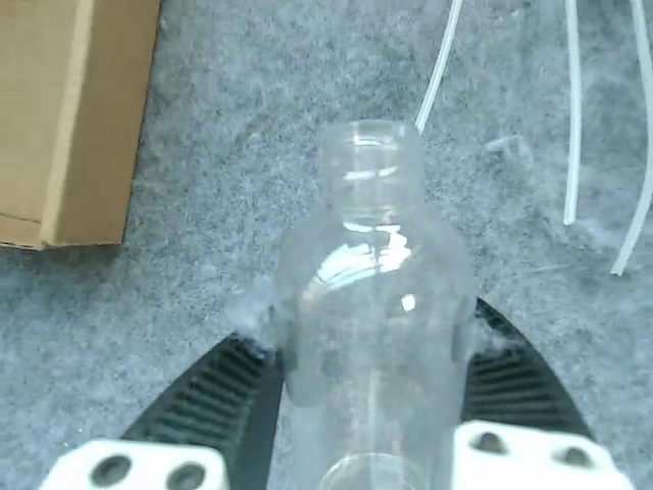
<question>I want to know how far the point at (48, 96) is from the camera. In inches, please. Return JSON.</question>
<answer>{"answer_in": 7.4}</answer>
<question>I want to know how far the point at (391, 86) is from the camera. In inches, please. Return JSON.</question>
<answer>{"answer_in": 6.6}</answer>
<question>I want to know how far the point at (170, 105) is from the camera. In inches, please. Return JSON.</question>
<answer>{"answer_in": 7.1}</answer>
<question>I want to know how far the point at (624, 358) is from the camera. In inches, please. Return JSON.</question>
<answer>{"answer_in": 6.3}</answer>
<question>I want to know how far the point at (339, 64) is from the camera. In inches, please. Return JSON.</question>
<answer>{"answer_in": 6.7}</answer>
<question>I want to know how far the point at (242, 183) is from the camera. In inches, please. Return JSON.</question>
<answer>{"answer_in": 7.0}</answer>
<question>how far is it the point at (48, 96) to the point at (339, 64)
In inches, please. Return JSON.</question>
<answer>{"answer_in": 4.7}</answer>
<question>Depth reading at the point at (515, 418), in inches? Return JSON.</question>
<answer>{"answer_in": 3.3}</answer>
